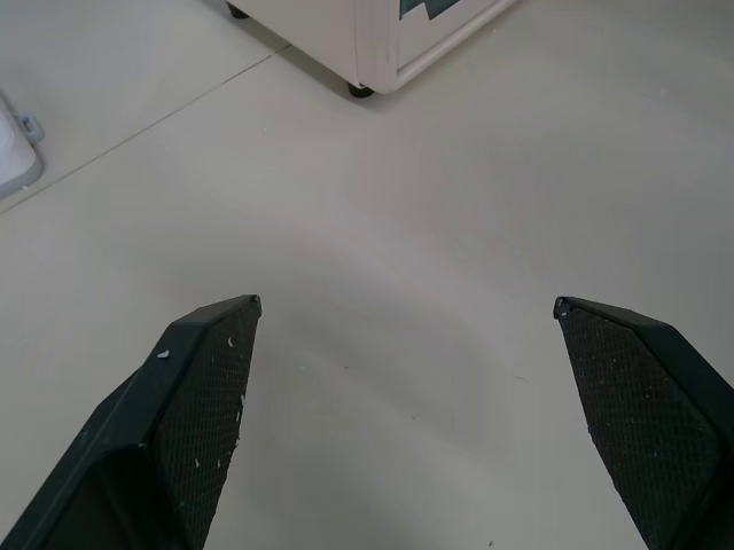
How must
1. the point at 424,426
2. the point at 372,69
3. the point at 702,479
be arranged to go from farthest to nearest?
the point at 372,69
the point at 424,426
the point at 702,479

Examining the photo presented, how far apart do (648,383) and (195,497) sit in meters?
0.071

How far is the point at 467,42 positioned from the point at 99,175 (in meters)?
0.243

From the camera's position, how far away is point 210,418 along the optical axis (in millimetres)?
72

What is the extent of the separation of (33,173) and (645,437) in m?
0.307

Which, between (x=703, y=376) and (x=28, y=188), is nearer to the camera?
(x=703, y=376)

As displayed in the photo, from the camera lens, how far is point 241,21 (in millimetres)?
320

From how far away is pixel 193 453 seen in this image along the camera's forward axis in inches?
2.60

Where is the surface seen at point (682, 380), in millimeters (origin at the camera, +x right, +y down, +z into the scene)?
(45, 15, 64)

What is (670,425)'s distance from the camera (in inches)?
2.54

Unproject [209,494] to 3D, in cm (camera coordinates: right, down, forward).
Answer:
(-2.5, 3.4, 7.0)

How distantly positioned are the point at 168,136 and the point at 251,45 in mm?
92

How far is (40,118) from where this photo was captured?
28.1cm

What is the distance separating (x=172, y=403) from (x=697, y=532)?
0.239ft

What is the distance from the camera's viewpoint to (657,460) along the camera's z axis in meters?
0.067

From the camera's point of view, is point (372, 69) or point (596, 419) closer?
point (596, 419)

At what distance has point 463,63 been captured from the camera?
0.286m

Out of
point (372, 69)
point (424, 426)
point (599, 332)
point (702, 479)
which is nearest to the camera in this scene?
point (702, 479)

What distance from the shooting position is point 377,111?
0.884 feet

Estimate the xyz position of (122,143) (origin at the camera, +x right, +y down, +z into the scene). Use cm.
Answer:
(-14.8, -8.1, 27.2)

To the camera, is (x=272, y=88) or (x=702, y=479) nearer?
(x=702, y=479)

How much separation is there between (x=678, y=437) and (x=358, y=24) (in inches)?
8.68

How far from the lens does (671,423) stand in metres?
0.064
